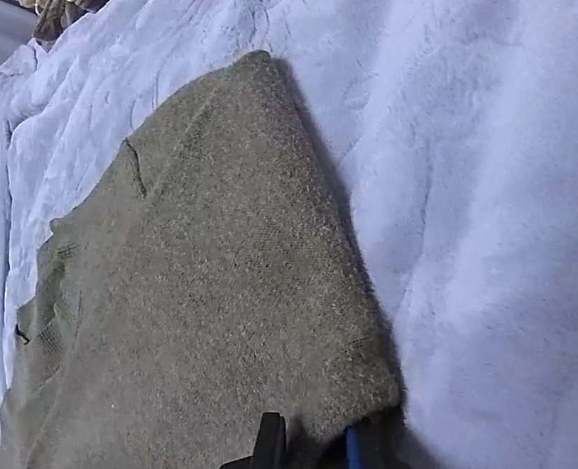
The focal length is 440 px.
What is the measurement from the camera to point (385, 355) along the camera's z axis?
0.115 m

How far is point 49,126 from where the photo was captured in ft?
1.286

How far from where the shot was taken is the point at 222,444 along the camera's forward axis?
0.142 metres

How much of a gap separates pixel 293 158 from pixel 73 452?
21.9 cm

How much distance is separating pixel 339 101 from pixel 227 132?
50 millimetres

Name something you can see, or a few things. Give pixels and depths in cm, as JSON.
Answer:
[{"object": "sweater", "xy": [209, 273], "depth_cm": 16.5}]

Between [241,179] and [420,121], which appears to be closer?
[420,121]

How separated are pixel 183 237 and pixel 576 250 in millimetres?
146

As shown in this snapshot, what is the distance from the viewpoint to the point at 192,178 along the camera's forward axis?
184mm

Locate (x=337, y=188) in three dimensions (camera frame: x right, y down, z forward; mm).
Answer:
(16, -15, 142)

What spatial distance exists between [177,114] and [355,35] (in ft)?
0.314

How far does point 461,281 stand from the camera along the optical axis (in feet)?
0.338

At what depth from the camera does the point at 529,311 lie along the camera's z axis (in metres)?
0.087

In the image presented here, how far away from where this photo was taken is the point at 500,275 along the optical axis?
0.310ft

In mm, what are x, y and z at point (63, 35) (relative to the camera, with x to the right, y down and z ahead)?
(-330, -309, 536)

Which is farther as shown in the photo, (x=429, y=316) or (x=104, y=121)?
(x=104, y=121)

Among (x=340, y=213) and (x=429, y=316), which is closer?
(x=429, y=316)

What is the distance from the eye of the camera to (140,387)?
182mm
